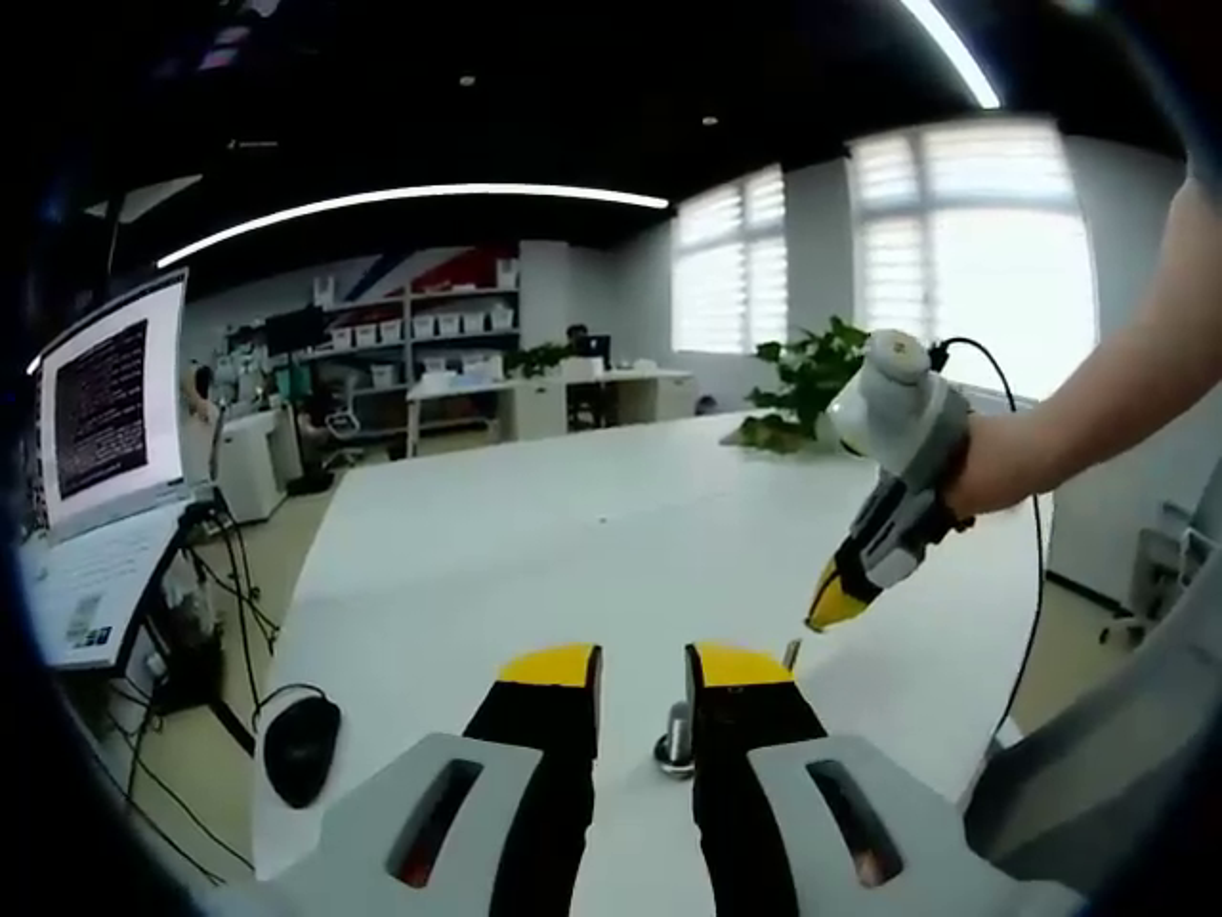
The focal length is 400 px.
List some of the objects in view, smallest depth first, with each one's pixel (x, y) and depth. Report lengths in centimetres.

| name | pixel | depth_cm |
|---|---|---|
| white desk | [421, 579] | 45.8 |
| green potted plant | [810, 369] | 96.5 |
| white desk | [531, 409] | 311.4 |
| black computer monitor | [589, 344] | 395.6 |
| white storage bin | [390, 331] | 457.1 |
| white storage bin | [384, 377] | 464.5 |
| white storage bin | [422, 327] | 477.9 |
| white storage bin | [451, 323] | 496.1 |
| white storage bin | [472, 323] | 509.9 |
| white storage bin | [501, 318] | 526.7 |

